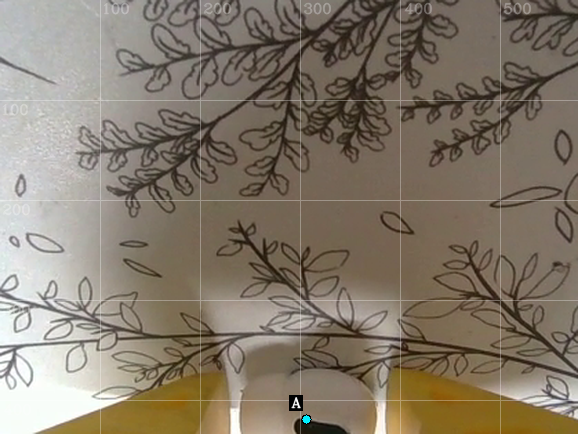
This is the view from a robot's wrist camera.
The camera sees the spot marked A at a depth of 9 centimeters.
